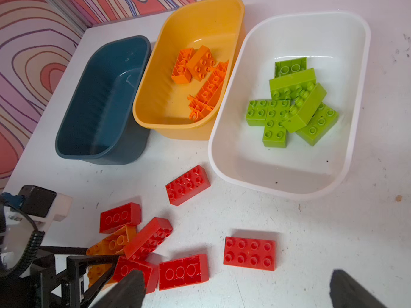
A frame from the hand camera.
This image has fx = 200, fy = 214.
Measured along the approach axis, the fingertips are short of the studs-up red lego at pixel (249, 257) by 10.9cm.
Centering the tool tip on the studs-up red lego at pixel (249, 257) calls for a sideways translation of 2.0cm right.
